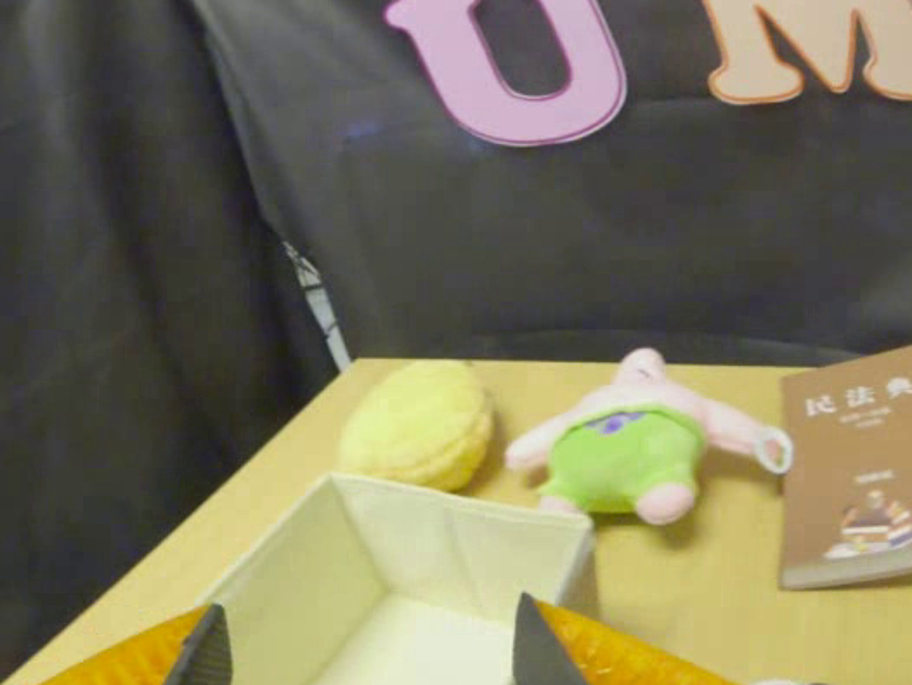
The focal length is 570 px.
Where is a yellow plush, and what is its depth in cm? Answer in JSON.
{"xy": [416, 424], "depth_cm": 55.1}
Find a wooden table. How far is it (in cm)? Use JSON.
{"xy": [810, 647], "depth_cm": 27.3}
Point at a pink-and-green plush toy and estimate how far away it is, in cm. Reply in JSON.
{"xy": [640, 451], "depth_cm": 40.2}
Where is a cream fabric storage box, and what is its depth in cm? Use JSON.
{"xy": [377, 684], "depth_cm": 37.8}
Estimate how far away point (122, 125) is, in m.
0.679
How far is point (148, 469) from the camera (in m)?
0.754
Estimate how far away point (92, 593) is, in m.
0.680
